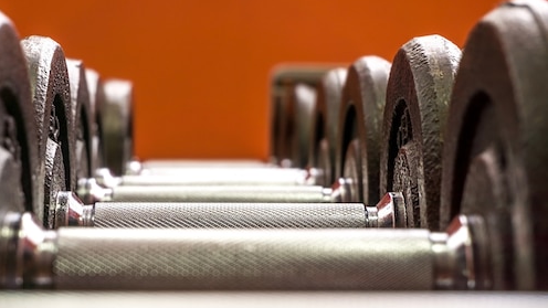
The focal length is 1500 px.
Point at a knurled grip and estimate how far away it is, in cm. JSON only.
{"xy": [242, 261], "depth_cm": 49.6}
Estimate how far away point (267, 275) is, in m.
0.495
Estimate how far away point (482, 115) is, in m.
0.524
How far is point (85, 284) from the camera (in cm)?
49.1
